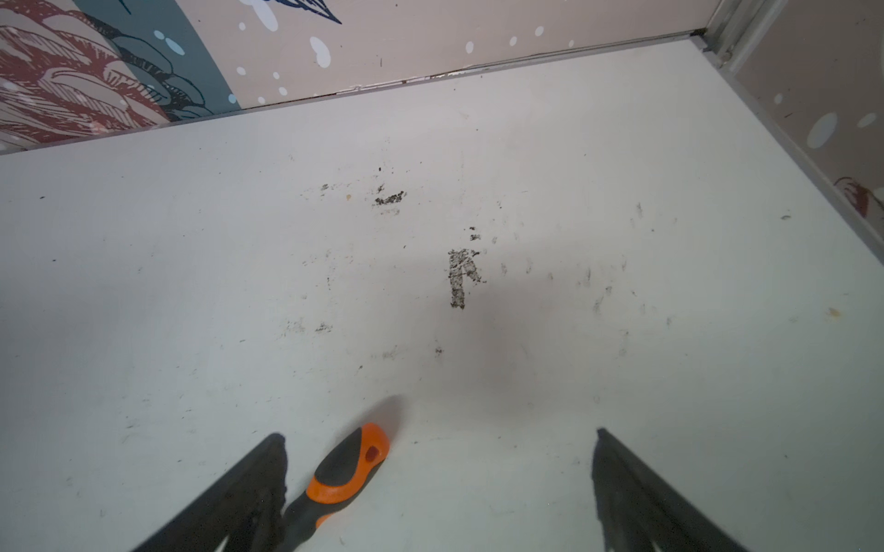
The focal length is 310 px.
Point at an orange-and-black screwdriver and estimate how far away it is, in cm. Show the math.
Location: (345, 472)
Edge pixels: (313, 476), (346, 505)
Size in the image = sqrt((346 - 313)^2 + (505 - 476)^2) = 44 px
Actual size ≈ 2.2 cm
Depth = focal length * actual size / size in the image = 310 * 2.2 / 44 = 15.5 cm
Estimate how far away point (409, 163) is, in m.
0.284
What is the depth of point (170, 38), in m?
0.310
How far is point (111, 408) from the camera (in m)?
0.206
